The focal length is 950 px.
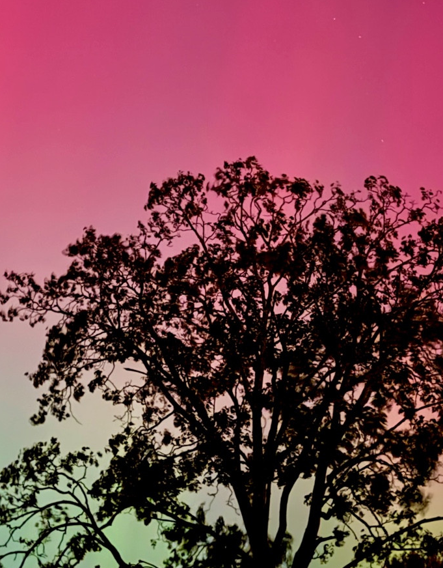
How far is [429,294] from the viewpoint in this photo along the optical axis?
2173 centimetres

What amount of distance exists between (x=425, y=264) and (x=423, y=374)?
8.48ft

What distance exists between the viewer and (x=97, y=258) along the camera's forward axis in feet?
74.4

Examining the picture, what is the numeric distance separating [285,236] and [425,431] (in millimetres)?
5525

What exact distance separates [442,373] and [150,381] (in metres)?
6.80

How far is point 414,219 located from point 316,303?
298 centimetres

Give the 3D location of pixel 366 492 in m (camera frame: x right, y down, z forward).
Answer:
(3.37, 4.81, 22.36)

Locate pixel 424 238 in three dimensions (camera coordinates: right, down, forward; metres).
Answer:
(4.65, -1.05, 21.63)

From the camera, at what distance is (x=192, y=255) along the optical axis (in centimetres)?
2229

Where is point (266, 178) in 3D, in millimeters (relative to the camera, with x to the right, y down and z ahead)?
(1048, -2460, 21957)

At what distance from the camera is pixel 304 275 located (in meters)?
21.7

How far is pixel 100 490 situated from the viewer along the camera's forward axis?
71.4 ft

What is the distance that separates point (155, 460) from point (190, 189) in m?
6.29

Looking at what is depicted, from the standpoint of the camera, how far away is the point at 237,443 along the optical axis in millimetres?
22193

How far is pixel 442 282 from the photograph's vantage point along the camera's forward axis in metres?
21.7

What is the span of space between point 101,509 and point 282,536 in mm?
4192

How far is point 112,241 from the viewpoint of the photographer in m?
22.7

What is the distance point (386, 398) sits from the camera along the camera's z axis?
869 inches
